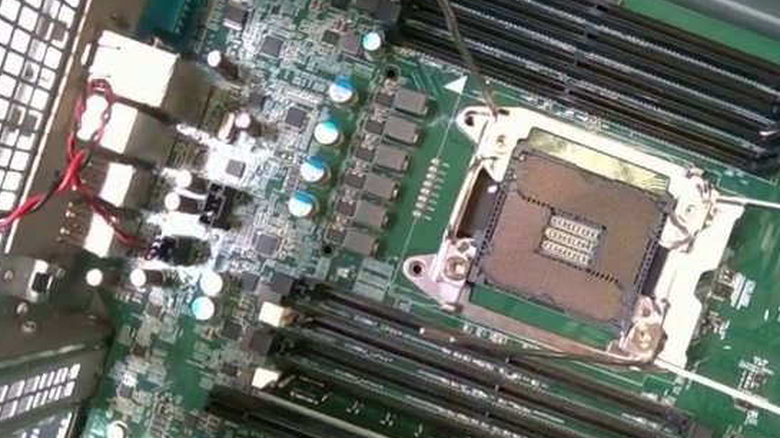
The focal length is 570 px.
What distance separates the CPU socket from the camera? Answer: 20.0 centimetres.
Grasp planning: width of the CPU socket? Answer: 8.6 centimetres.
